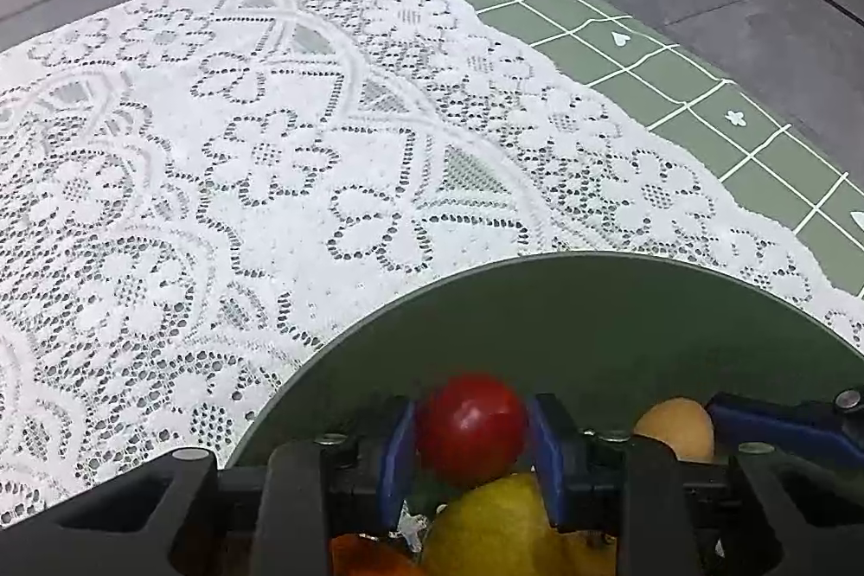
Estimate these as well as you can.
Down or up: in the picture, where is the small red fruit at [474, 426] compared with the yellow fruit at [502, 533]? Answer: up
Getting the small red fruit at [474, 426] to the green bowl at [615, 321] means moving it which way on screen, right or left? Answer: right
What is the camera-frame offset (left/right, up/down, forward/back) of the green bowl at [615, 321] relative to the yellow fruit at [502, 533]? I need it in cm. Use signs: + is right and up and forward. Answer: [3.3, 4.4, 4.3]
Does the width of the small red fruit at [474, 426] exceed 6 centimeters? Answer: No.
